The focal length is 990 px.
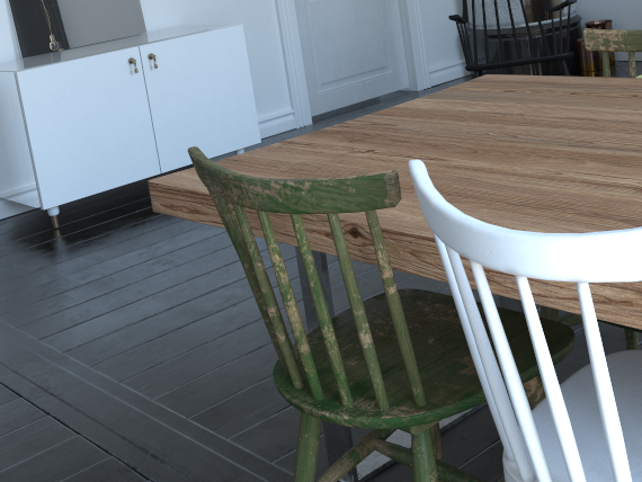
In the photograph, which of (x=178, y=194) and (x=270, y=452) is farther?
(x=270, y=452)

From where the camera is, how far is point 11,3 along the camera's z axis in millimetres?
4610

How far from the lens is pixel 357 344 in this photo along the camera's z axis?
5.70ft

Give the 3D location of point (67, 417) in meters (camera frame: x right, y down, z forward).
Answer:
(-0.66, 0.45, 2.66)

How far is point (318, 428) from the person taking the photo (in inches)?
68.3

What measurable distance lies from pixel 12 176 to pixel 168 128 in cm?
73

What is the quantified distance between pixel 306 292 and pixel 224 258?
1.68 meters

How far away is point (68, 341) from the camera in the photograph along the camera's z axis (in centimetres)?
316

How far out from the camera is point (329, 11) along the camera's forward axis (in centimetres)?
598

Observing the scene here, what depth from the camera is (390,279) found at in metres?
1.38

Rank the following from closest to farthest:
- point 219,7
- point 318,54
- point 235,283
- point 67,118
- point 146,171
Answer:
point 235,283
point 67,118
point 146,171
point 219,7
point 318,54

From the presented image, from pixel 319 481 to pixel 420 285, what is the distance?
4.73 ft

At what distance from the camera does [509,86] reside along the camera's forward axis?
7.61 ft

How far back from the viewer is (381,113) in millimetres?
2248

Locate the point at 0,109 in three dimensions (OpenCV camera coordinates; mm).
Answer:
(-1433, -583, 4387)

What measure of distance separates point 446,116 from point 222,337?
3.93 feet

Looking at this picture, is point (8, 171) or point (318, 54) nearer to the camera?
point (8, 171)

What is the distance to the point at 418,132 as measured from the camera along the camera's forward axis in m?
2.00

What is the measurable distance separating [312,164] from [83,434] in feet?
3.59

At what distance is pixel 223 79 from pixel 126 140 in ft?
1.97

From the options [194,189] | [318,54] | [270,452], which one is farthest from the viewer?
[318,54]

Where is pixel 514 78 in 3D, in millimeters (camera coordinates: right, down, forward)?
(473, -396, 2399)

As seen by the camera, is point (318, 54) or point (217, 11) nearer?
point (217, 11)
